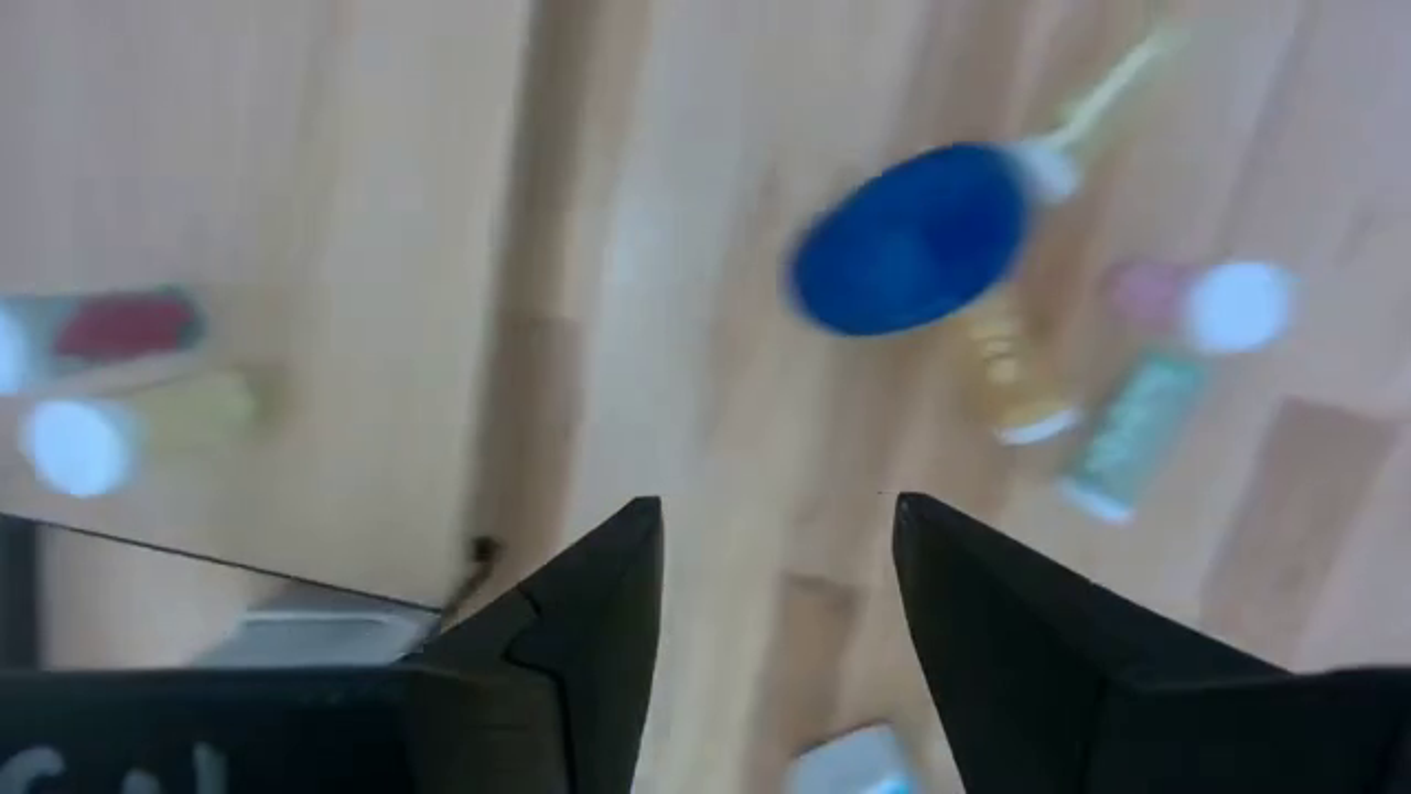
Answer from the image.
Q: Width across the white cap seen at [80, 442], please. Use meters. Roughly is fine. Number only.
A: 0.03
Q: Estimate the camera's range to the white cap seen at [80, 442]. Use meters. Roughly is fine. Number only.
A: 0.19
